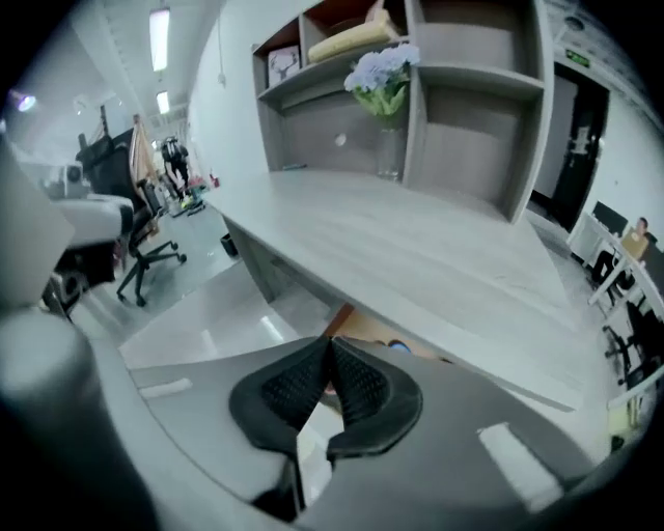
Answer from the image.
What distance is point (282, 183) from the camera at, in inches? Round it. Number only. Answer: 17
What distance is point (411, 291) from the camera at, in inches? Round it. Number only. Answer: 5
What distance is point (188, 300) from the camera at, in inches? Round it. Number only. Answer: 28
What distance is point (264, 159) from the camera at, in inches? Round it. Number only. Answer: 39
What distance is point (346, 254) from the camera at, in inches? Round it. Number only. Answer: 7
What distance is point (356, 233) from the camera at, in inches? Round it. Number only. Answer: 8
